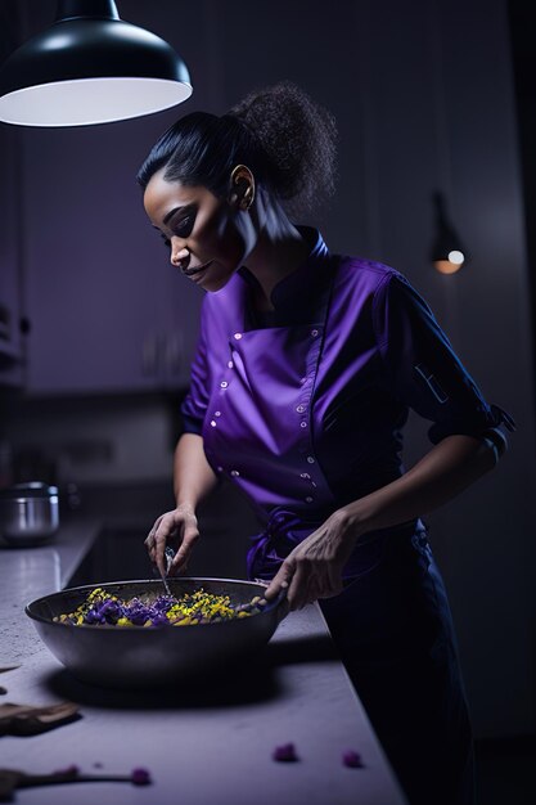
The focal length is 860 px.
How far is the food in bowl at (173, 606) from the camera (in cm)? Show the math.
Edge pixels: (76, 608), (267, 608)
Actual size ≈ 21.6 cm
Size in pixels = 267 - 76 = 191 px
Distance = focal length * actual size / size in pixels = 860 * 21.6 / 191 = 97.3 cm
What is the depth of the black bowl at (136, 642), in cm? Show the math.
Edge pixels: (39, 635), (288, 614)
Actual size ≈ 24.2 cm
Size in pixels = sqrt((288 - 39)^2 + (635 - 614)^2) = 250 px
Distance = focal length * actual size / size in pixels = 860 * 24.2 / 250 = 83.2 cm
